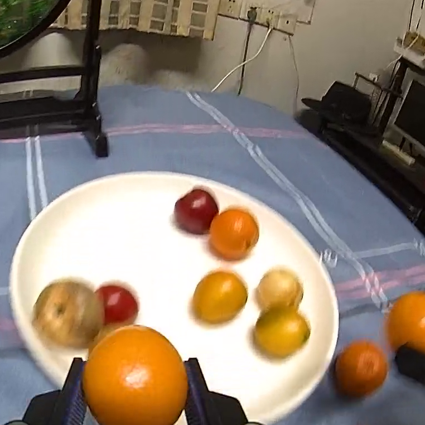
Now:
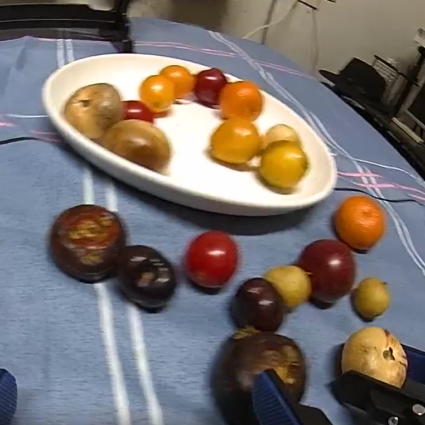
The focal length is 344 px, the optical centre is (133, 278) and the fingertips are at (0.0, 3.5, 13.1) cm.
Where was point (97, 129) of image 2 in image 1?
[77, 341]
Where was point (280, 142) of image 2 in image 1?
[279, 306]
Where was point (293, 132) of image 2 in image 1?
[292, 278]
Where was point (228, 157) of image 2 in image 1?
[219, 315]
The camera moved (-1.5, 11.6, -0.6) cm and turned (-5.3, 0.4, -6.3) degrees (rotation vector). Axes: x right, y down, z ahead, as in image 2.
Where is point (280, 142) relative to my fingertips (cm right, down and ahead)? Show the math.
Match in image 1: (279, 306)
Lens distortion: too large to triangulate
Depth ≈ 22.9 cm
Right of the camera ≈ 11.2 cm
Down from the camera ≈ -10.4 cm
From the fingertips = (right, down, depth) - fingertips = (11.2, -10.4, 22.9) - (0.0, 3.5, 13.1) = (11.2, -13.9, 9.8) cm
Would the fingertips close on that exact spot? no
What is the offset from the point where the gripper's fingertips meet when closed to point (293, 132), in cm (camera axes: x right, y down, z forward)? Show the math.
Match in image 1: (292, 278)
Lens distortion: too large to triangulate
Depth ≈ 25.2 cm
Right of the camera ≈ 13.7 cm
Down from the camera ≈ -12.5 cm
From the fingertips = (right, down, depth) - fingertips = (13.7, -12.5, 25.2) - (0.0, 3.5, 13.1) = (13.7, -16.0, 12.1) cm
Would the fingertips close on that exact spot? no
